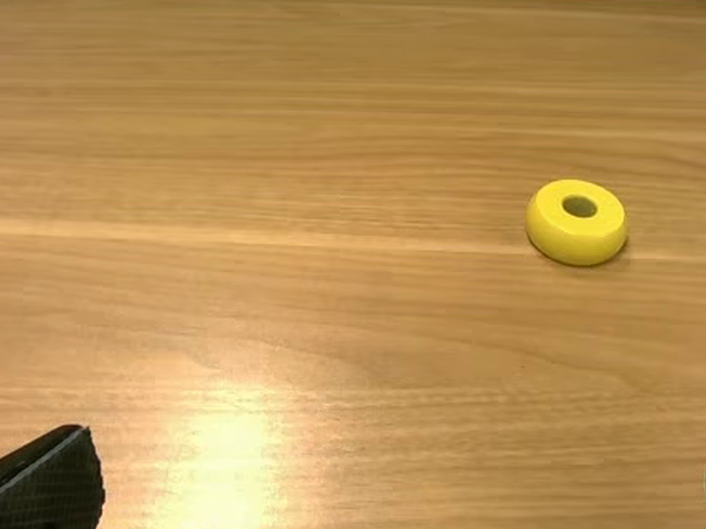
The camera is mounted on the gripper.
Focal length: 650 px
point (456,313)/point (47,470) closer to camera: point (47,470)
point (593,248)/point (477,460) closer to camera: point (477,460)
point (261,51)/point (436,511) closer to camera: point (436,511)
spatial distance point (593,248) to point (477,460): 118 mm
